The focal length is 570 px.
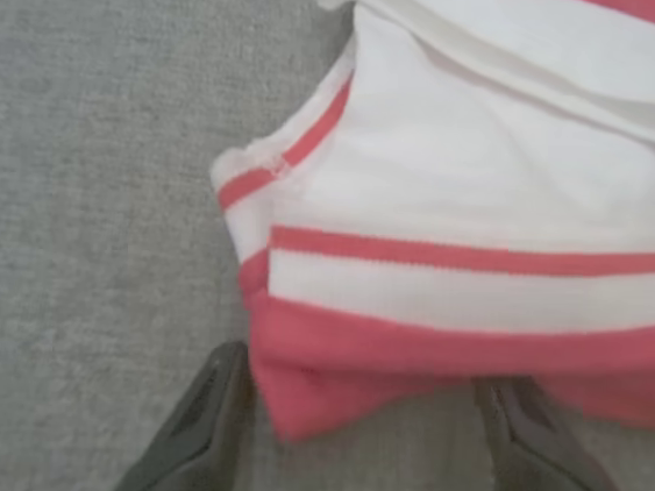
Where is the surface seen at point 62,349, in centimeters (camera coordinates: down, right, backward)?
(1.7, -4.4, -9.6)

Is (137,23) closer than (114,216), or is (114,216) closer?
(114,216)

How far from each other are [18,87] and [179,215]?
4.3 cm

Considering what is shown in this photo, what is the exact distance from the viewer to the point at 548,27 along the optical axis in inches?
4.88

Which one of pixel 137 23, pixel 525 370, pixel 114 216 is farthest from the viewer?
pixel 137 23

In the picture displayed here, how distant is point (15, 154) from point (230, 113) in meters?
0.04

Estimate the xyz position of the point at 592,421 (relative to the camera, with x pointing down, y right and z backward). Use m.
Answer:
(0.034, 0.052, -0.106)

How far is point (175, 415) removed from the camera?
3.33 inches

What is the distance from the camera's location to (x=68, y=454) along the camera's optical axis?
88 mm

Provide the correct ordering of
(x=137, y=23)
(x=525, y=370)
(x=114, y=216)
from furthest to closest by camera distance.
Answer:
(x=137, y=23)
(x=114, y=216)
(x=525, y=370)

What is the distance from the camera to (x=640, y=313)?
0.301ft

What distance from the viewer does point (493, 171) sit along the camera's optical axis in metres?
0.10

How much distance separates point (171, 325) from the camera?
10.1 centimetres

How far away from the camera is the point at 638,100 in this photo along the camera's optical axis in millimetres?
113

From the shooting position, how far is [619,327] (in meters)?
0.09

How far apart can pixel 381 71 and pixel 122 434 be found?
0.08m

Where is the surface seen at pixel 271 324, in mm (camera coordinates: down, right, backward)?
(12, -8, -85)

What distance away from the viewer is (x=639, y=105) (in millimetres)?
113

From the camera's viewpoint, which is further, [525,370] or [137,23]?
[137,23]

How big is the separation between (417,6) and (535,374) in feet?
0.26

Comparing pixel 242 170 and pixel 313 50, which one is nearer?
pixel 242 170
